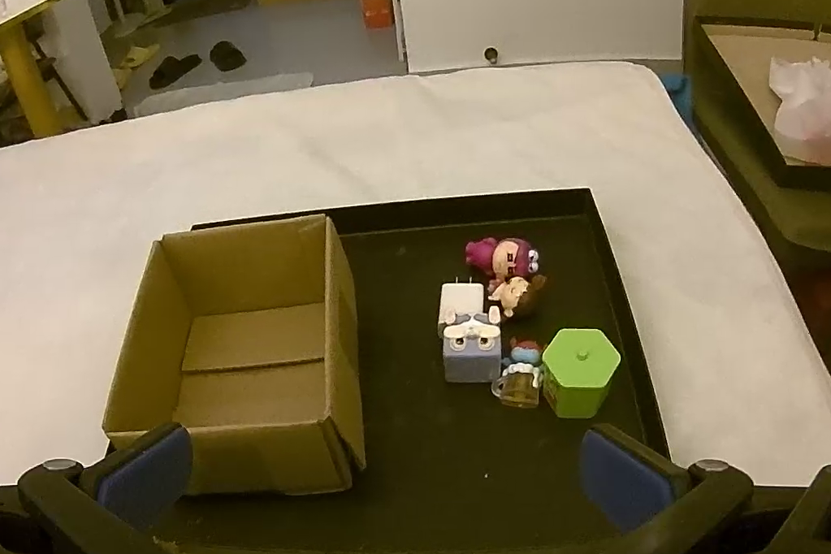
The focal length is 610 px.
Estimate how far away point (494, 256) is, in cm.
49.1
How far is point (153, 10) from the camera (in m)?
2.929
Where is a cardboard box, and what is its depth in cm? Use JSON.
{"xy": [243, 326], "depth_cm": 49.7}
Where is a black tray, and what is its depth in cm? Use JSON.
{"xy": [469, 481], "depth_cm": 38.0}
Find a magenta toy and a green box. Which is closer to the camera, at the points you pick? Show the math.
Magenta toy: pixel (509, 257), depth ≈ 48.5 cm
Green box: pixel (581, 363), depth ≈ 38.3 cm
Depths: 38.3 < 48.5
Closer to the camera: green box
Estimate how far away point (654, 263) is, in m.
0.496
